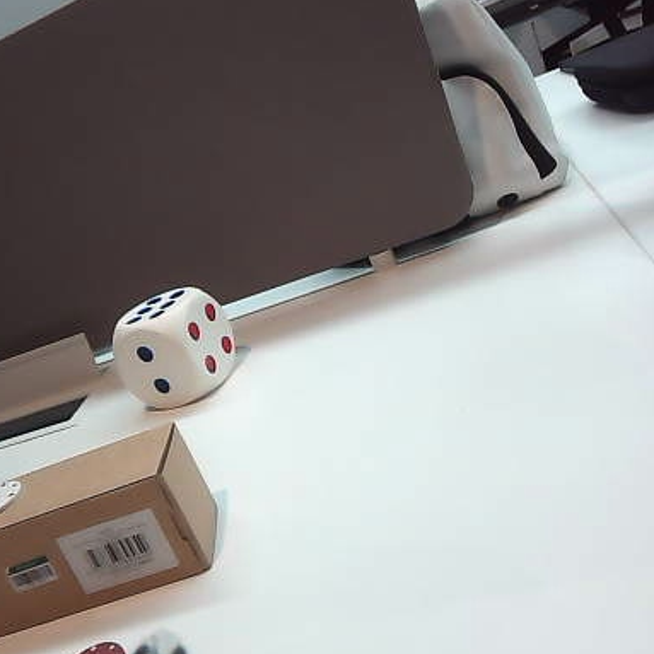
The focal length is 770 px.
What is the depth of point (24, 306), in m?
0.857
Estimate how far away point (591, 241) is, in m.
0.627
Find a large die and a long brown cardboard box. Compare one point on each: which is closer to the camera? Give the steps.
Large die: at (176, 338), depth ≈ 64.2 cm
Long brown cardboard box: at (105, 526), depth ≈ 43.3 cm
Depths: 43.3 < 64.2
Answer: long brown cardboard box
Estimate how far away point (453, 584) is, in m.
0.350
